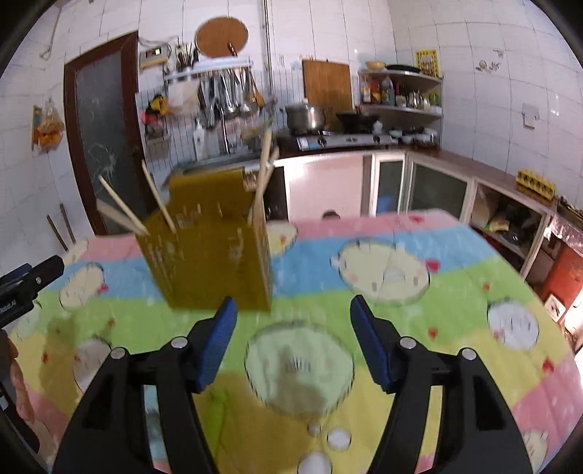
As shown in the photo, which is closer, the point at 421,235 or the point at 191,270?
the point at 191,270

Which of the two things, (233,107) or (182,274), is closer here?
(182,274)

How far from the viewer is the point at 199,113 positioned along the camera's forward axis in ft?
4.043

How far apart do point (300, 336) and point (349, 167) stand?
1249mm

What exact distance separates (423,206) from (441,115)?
906 millimetres

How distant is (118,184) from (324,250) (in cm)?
163.8

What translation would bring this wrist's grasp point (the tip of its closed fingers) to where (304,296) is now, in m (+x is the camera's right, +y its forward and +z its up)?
(0.015, 0.165, -0.039)

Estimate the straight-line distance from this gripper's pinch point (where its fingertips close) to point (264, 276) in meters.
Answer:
0.128

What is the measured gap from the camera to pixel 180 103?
3.427 feet

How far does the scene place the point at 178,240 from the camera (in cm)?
22.3

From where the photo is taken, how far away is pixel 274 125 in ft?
4.791

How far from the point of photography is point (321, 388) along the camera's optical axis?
18.3 centimetres

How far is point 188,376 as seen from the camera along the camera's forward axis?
2.40 inches

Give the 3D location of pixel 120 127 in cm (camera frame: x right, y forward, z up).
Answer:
(-118.1, 105.7, 77.2)

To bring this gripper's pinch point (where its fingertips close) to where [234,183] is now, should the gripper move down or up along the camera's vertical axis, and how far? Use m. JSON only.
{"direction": "up", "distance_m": 0.107}

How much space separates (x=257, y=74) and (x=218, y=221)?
148.0 cm

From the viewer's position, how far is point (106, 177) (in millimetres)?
1174

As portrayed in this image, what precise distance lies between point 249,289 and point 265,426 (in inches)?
6.16

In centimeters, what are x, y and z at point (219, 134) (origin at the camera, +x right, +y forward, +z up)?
(-49.4, 134.5, 71.0)

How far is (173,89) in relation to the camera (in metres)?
0.985

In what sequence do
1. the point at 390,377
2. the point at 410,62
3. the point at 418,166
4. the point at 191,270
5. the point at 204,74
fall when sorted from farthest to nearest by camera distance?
the point at 410,62 → the point at 418,166 → the point at 204,74 → the point at 191,270 → the point at 390,377

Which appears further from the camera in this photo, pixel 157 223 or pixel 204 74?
pixel 204 74

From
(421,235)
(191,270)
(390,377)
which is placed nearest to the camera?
(390,377)

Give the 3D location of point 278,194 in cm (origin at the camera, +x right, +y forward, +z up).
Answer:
(-7.6, 122.7, 25.0)

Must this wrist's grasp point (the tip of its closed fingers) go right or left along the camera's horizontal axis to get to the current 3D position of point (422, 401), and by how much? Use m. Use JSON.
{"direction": "right", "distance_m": 0.037}

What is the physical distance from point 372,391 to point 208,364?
17.9 centimetres

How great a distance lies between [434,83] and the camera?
1.275 meters
